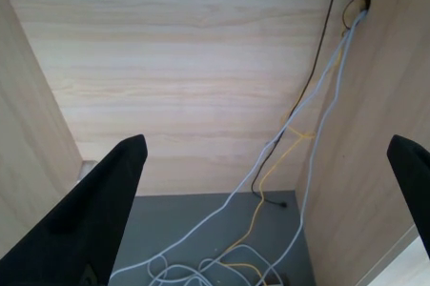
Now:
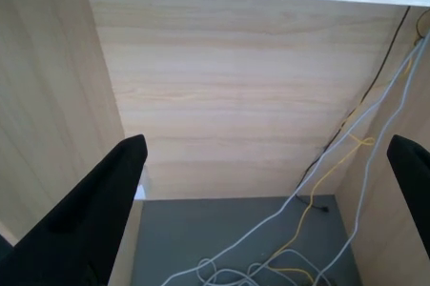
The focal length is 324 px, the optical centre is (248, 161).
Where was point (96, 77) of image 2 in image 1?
[21, 71]
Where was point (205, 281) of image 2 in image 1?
[154, 277]
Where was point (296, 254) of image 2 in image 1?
[249, 249]
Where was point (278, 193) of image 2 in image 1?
[238, 189]
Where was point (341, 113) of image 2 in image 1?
[286, 107]
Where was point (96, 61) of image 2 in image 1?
[21, 55]
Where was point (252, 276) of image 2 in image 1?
[202, 272]
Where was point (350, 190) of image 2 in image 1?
[305, 185]
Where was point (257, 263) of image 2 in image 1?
[209, 259]
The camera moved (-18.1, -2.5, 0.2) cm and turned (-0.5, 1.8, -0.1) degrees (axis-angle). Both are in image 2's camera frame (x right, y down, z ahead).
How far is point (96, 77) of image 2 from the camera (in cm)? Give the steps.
Same point in image 1: (21, 71)
Lens distortion: small
Corrected for the turn = (21, 71) rotated by (0.5, -1.8, 0.1) degrees = (5, 65)
Disparity in x = 5 − 96 = -91 px
Pixels from centre = 5 − 248 = -243 px
Depth = (focal length × move right − pixels from centre × move ahead) ÷ disparity = (324 × (-18.1) − (-243) × 0.2) ÷ (-91) = (-5864.4 − (-48.6)) ÷ (-91) = -5815.8 ÷ (-91) = 63.9 cm
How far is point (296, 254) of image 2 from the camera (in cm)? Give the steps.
Same point in image 1: (249, 249)
Lens distortion: small
Corrected for the turn = (249, 249) rotated by (0.5, -1.8, 0.1) degrees = (239, 246)
Disparity in x = 239 − 296 = -57 px
Pixels from centre = 239 − 248 = -9 px
Depth = (focal length × move right − pixels from centre × move ahead) ÷ disparity = (324 × (-18.1) − (-9) × 0.2) ÷ (-57) = (-5864.4 − (-1.8)) ÷ (-57) = -5862.6 ÷ (-57) = 102.9 cm
